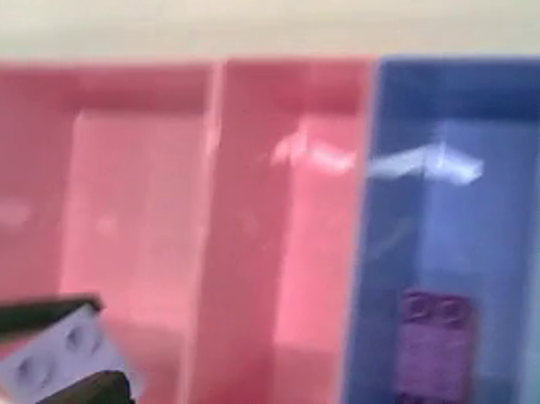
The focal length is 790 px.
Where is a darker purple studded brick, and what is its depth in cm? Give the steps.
Location: (433, 363)
Opposite edges: (396, 358), (473, 366)
Size in pixels = sqrt((473 - 396)**2 + (366 - 358)**2) = 77 px
Physical size ~ 3.5 cm
Depth = focal length * physical size / size in pixels = 790 * 3.5 / 77 = 35.9 cm
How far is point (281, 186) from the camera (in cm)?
39.5
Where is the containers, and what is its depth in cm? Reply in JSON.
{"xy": [220, 178], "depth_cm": 34.7}
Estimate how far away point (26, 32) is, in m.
0.483
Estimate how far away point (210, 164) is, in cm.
34.2
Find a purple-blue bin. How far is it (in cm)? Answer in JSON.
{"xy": [465, 160], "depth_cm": 36.8}
